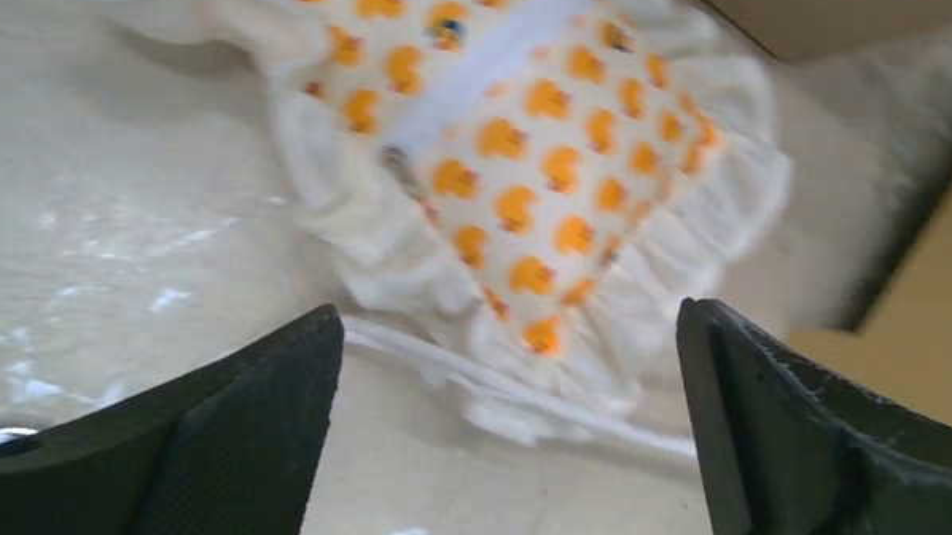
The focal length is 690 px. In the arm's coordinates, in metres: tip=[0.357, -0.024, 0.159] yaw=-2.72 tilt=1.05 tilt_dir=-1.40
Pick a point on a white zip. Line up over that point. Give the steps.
White zip: at (499, 53)
Spot straight below the gripper: (415, 307)
Error right in the image: about 0.019 m
Error up in the image: about 0.087 m
Image right, in the arm's axes = (cos(yaw), sin(yaw)) = (cos(-2.72), sin(-2.72)) = (-0.912, -0.409)
Image up, in the arm's axes = (-sin(yaw), cos(yaw)) = (0.409, -0.912)
Move = error right * image right + error up * image up = 0.019 * (-0.912, -0.409) + 0.087 * (0.409, -0.912) = (0.018, -0.087) m
New position = tip + move = (0.357, -0.024) + (0.018, -0.087) = (0.375, -0.111) m
Distance to move = sqrt(0.018^2 + (-0.087)^2) = 0.089 m
Lined up to begin with (within 0.02 m)? 0.089 >= 0.02, so no
